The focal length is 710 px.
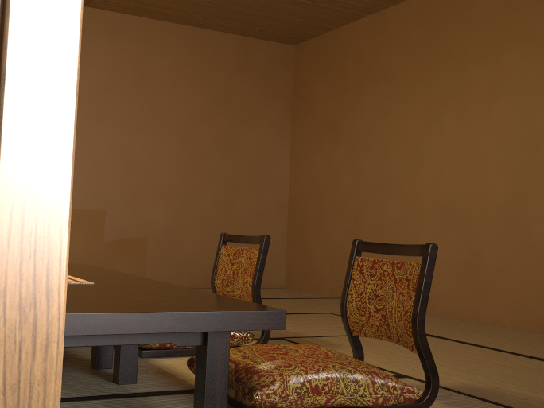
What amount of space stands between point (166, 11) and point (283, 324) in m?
4.97

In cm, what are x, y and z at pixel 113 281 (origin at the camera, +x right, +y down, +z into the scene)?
(-58, 28, 254)

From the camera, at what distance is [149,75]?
256 inches

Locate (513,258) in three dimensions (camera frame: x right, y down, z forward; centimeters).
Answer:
(159, 35, 473)

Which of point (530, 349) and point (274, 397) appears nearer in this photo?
point (274, 397)

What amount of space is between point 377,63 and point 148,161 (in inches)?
88.2

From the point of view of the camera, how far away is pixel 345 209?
637 centimetres

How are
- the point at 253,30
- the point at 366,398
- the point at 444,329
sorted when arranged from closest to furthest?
the point at 366,398, the point at 444,329, the point at 253,30

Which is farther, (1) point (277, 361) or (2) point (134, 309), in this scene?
(1) point (277, 361)

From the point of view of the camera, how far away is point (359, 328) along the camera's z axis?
2.64 m

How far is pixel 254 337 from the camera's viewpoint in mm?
3202

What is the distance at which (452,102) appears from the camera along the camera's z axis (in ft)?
17.3

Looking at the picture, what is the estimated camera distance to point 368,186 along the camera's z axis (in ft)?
20.0

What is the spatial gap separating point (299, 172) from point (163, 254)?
1600mm

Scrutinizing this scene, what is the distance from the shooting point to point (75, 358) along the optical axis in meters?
2.92

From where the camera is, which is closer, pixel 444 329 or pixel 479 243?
pixel 444 329

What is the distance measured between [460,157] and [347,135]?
4.72 ft

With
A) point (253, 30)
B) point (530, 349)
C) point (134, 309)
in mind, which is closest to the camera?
point (134, 309)

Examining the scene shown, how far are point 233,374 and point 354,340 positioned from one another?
2.21ft

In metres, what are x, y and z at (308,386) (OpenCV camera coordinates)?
(0.11, 0.53, 2.09)

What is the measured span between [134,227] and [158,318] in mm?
4828

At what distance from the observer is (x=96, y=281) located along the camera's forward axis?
250 centimetres

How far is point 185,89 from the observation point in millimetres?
6673
